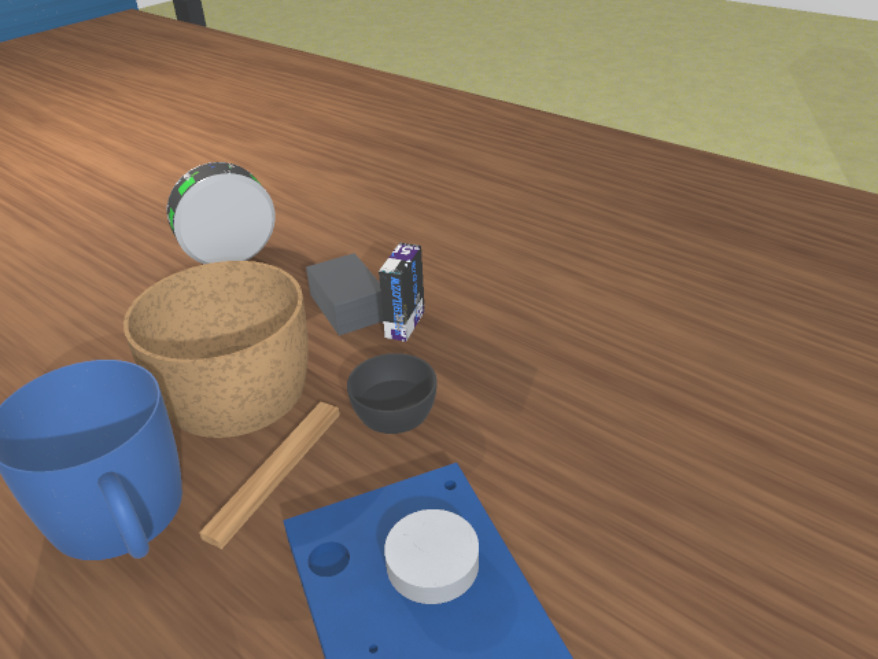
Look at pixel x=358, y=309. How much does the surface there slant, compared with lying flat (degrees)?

90

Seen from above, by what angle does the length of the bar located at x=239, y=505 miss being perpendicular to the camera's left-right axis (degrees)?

29

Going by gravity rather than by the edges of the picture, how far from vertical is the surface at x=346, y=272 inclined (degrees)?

90

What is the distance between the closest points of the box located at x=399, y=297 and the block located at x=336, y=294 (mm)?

6

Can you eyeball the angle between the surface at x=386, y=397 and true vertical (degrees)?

90

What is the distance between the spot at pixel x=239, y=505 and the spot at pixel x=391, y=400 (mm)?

122

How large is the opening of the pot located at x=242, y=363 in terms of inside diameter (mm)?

107

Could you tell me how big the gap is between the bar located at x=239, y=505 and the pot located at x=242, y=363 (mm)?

16

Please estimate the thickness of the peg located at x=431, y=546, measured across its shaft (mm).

48

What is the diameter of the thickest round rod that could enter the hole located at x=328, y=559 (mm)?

22

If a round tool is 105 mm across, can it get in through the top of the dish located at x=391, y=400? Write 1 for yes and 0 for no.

0

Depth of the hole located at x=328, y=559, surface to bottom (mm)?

8

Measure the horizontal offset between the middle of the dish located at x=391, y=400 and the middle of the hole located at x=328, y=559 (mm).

134

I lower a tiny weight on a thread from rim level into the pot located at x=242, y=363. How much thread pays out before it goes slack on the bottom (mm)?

67

